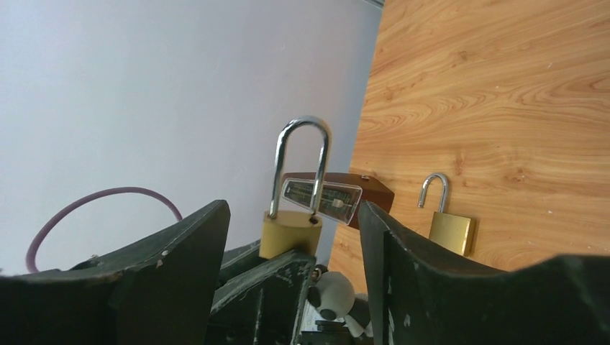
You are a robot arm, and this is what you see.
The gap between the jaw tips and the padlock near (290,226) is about 9 mm.
